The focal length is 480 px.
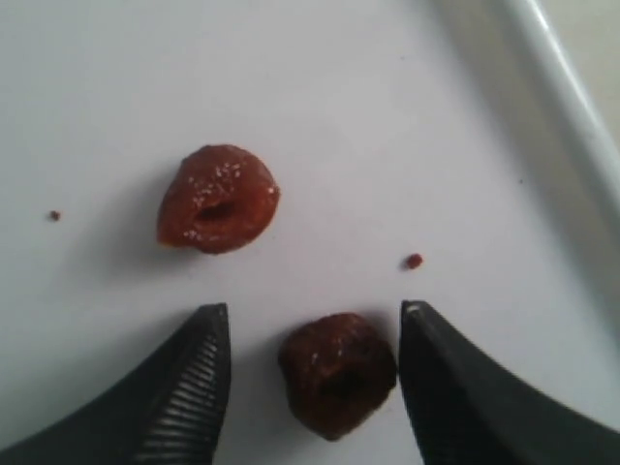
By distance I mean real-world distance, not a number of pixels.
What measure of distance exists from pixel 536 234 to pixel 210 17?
0.10 m

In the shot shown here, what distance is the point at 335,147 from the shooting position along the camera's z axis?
0.12 metres

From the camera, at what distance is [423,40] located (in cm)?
11.3

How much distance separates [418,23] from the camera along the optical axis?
0.11 meters

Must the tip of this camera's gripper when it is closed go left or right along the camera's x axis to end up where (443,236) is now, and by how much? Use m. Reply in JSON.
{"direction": "right", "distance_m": 0.033}

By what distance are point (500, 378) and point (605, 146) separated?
0.225 ft

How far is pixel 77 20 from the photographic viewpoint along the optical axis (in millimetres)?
109

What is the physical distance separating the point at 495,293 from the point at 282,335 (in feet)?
0.19

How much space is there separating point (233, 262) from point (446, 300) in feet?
0.18

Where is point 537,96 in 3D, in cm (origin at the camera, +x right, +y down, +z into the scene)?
(5.4, -2.7, 11.4)

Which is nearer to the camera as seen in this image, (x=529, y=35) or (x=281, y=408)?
(x=529, y=35)

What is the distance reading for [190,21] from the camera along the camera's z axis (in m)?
0.11

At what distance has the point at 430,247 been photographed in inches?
4.84

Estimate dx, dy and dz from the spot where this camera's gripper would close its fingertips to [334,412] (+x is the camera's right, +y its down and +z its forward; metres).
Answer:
(0.005, 0.015, -0.008)

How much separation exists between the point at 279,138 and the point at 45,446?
7.7 centimetres

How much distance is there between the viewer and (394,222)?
121 millimetres

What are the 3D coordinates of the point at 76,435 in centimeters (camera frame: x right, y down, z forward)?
(-3.2, 3.1, 6.6)

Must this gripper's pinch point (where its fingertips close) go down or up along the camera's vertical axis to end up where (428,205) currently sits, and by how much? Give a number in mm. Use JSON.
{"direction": "up", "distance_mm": 33}

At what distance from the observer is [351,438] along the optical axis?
13.1 centimetres

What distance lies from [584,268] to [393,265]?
0.05m

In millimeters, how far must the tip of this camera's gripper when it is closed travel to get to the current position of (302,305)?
9

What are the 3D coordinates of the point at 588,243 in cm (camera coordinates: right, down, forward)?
(7.3, 0.9, 12.5)

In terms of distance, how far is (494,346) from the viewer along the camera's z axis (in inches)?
5.08
